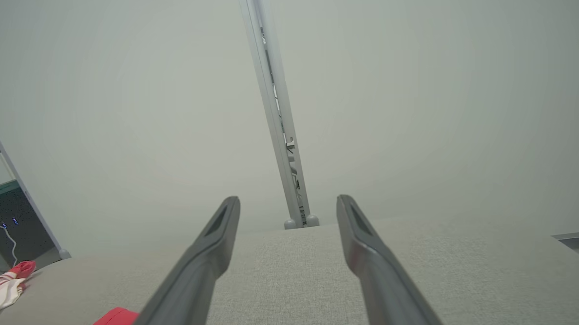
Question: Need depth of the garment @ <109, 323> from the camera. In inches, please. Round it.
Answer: 10 inches

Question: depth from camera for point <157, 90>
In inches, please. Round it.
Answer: 27 inches

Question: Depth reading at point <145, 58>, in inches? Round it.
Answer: 26 inches

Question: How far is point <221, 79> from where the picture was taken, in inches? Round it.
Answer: 26 inches

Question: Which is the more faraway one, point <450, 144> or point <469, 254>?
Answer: Point <450, 144>

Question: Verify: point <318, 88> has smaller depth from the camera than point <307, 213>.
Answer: Yes

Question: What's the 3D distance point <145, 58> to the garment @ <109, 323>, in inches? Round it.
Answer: 26 inches

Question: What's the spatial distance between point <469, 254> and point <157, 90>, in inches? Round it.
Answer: 31 inches

